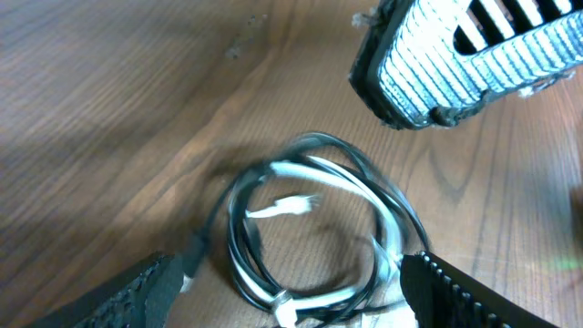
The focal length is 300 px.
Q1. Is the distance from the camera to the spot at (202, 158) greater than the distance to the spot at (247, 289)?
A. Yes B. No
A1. A

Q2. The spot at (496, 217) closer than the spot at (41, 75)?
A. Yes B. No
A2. B

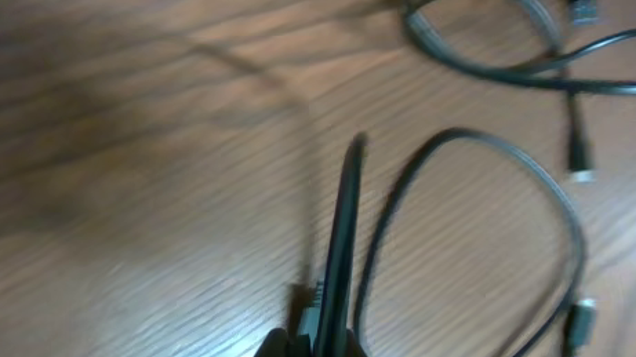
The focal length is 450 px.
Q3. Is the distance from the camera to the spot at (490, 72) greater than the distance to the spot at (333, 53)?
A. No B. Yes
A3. B

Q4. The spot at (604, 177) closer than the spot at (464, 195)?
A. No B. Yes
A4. A

